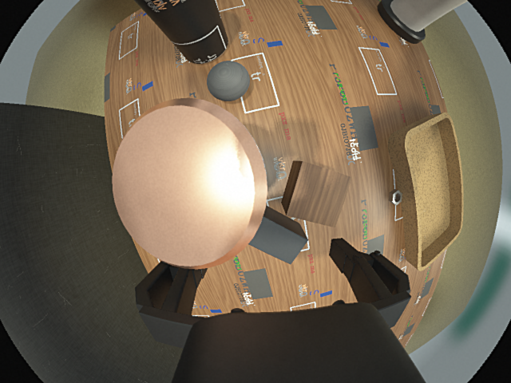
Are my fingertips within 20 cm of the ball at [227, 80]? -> yes
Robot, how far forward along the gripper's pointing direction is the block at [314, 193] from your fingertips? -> Around 1 cm forward.
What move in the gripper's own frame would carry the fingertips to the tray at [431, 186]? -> I'd say 23 cm right, 5 cm up and 4 cm forward.
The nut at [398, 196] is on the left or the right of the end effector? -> Right for the nut at [398, 196].
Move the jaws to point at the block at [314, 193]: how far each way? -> Move 3 cm right and 4 cm up to align with the block at [314, 193].
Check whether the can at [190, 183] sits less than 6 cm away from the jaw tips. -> no
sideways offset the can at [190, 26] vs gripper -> 6 cm left, approximately.
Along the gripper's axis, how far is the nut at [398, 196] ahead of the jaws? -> Estimated 5 cm.
